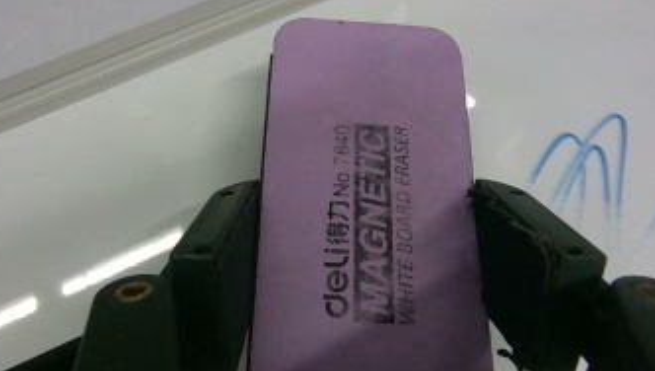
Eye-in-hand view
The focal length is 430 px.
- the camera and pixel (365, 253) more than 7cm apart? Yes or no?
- yes
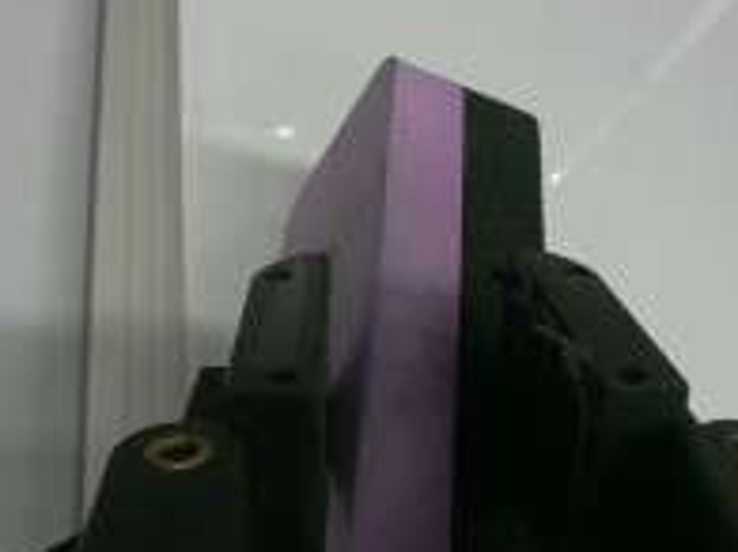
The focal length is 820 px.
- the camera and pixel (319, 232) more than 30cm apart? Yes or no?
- no
